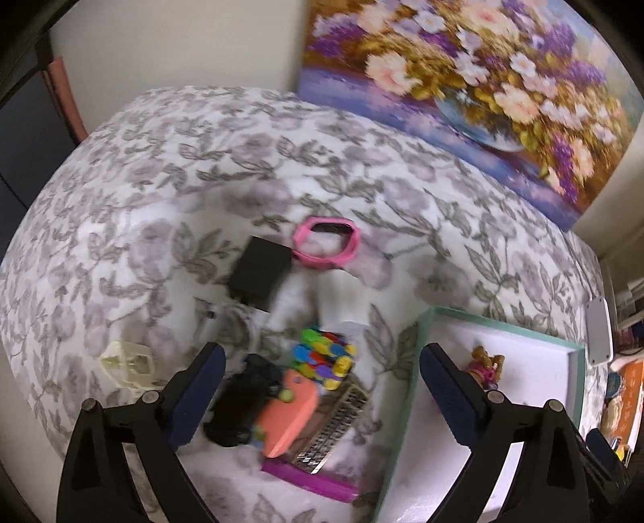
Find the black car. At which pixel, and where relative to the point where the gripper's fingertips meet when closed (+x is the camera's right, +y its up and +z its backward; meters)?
(242,402), offset (-0.052, -0.049, -0.012)

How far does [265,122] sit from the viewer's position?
0.321 meters

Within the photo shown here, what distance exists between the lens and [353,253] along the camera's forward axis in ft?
0.733

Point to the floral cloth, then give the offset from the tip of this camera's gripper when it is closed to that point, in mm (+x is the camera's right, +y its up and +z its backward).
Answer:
(169, 169), offset (-207, 181, -140)

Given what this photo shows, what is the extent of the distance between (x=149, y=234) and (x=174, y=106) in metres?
0.348

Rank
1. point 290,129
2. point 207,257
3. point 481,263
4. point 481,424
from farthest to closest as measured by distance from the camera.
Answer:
point 290,129 → point 481,263 → point 207,257 → point 481,424

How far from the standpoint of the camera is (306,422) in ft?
0.529

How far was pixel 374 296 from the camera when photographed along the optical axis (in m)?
0.220

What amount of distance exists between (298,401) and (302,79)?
45.9 cm

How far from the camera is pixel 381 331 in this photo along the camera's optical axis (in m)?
0.207

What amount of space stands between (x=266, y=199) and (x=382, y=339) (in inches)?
7.27

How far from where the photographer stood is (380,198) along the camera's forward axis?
0.267 metres

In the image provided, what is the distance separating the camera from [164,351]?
0.594 feet

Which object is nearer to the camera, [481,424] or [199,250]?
[481,424]

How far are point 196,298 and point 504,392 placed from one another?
32.3cm

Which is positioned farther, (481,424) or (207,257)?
(207,257)

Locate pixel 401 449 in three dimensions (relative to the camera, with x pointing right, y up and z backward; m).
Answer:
(0.059, -0.128, -0.143)

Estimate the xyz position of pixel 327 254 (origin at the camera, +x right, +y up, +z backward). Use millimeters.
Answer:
(6, 21, -234)

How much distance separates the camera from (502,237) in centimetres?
26.7
